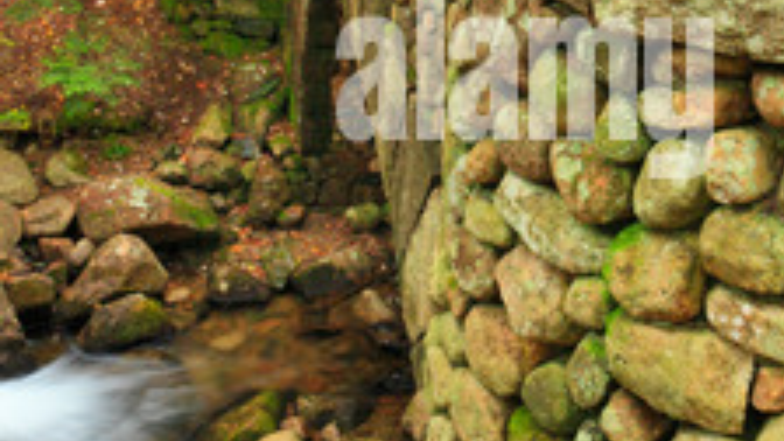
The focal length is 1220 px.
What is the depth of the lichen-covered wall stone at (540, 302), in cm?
258.1
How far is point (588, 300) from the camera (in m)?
2.426
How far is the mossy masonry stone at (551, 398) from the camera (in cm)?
254.9
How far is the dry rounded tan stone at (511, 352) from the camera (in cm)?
274.6
